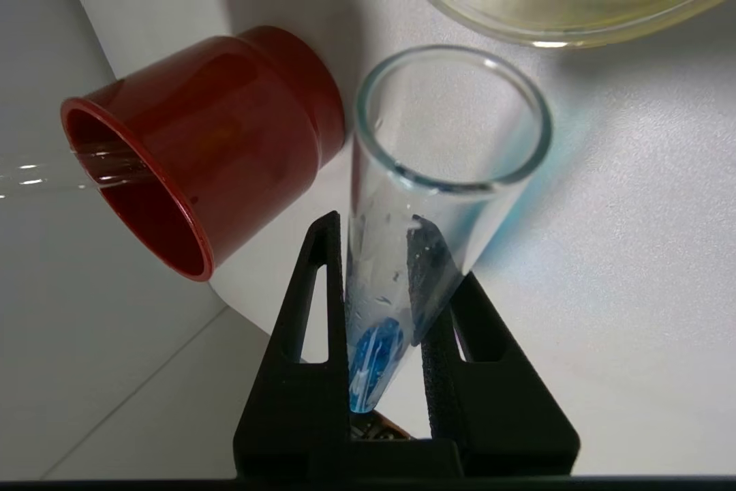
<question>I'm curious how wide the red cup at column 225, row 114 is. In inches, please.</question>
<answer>The real-world width of the red cup at column 225, row 114 is close to 2.9 in.</answer>
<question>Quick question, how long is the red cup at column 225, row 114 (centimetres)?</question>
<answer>The longest measurement of the red cup at column 225, row 114 is around 11.2 cm.</answer>
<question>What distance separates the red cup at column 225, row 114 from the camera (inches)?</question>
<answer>The red cup at column 225, row 114 lies at roughly 6.2 in from the camera.</answer>
